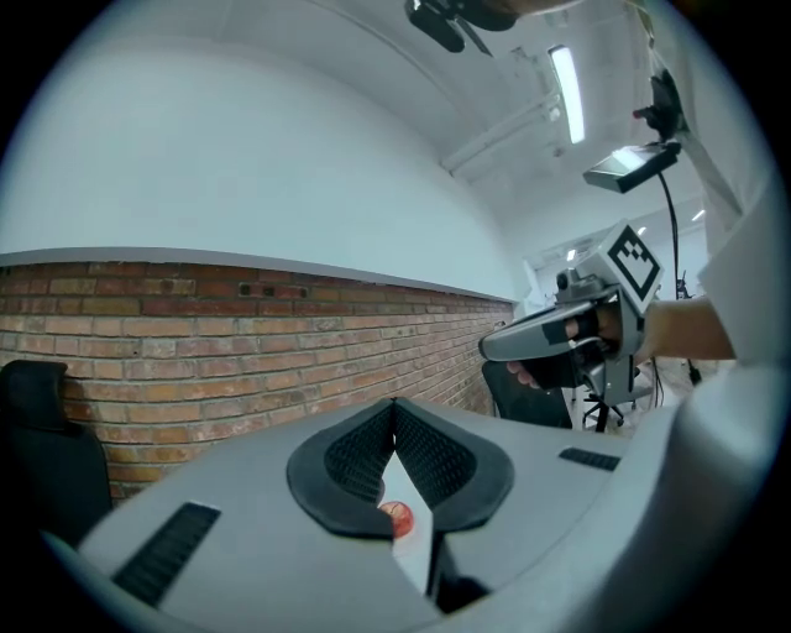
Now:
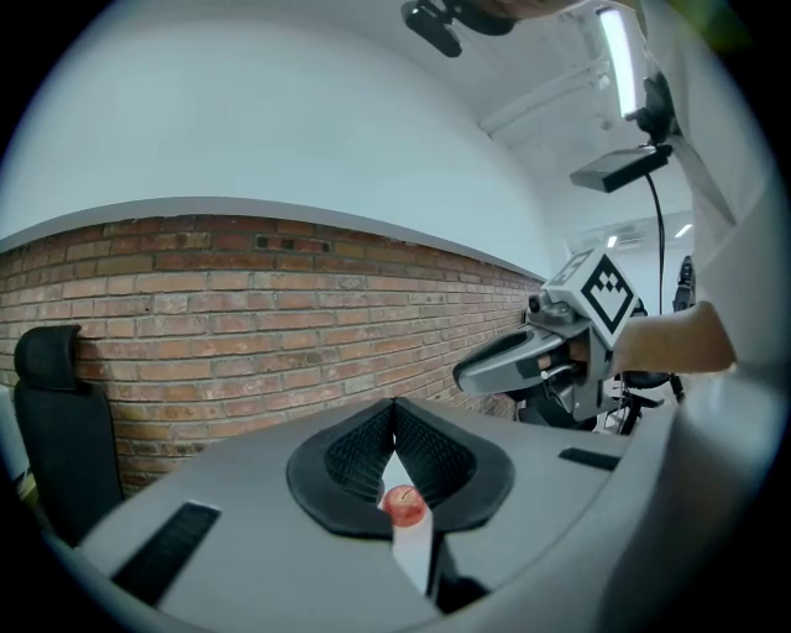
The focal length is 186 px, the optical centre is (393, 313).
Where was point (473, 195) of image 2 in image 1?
[435, 234]
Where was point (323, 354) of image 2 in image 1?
[305, 392]
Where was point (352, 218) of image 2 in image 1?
[327, 267]
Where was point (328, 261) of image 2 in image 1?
[306, 305]
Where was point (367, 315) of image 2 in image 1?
[344, 353]
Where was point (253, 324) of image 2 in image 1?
[240, 367]
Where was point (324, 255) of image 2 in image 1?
[302, 300]
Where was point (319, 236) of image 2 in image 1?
[297, 283]
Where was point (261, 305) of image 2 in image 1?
[246, 350]
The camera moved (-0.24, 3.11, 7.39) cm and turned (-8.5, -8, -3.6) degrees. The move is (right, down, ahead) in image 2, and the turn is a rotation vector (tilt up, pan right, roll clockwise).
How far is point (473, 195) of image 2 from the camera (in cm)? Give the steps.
In image 1: (435, 234)
Lens distortion: too large to triangulate
Depth by eye ≈ 87.7 cm
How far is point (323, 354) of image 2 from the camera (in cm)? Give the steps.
In image 1: (305, 392)
Lens distortion: too large to triangulate
Depth by eye ≈ 56.0 cm
